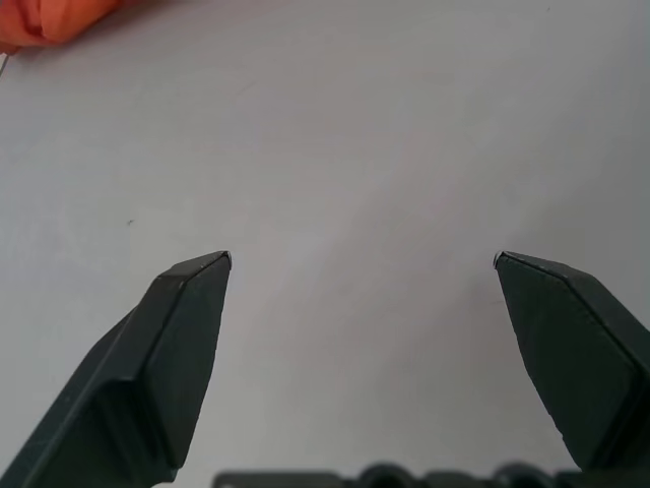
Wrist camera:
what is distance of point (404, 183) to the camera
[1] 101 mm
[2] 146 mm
[2]
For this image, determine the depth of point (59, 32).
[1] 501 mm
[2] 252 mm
[2]
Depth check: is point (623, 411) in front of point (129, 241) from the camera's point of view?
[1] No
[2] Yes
[2]
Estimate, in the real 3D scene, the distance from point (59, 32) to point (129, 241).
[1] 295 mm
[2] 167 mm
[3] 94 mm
[2]
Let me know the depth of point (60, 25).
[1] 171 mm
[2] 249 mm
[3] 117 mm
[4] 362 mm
[2]
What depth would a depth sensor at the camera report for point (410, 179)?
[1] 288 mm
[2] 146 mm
[2]
